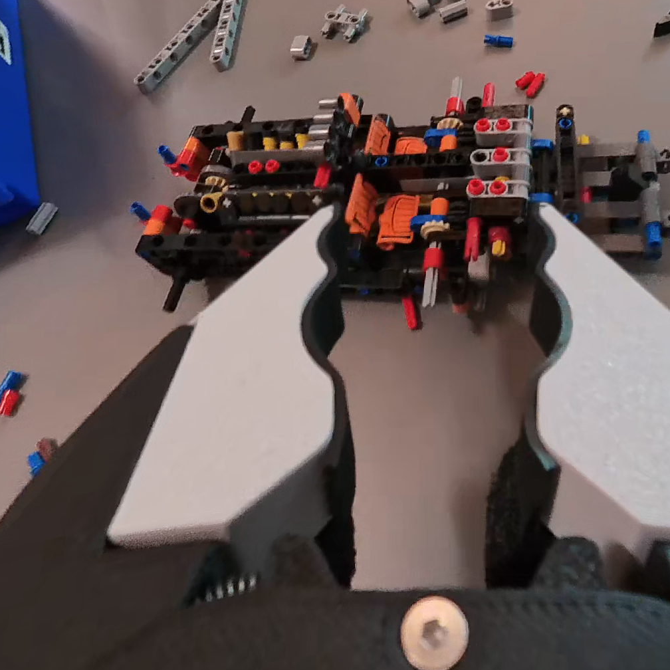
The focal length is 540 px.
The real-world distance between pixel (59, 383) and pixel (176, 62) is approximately 199 millimetres.
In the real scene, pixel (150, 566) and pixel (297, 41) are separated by 303 millimetres, point to point.
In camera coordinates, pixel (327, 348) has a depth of 110 millimetres.
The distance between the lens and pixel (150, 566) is 67 millimetres.
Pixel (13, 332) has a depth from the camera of 284 millimetres.
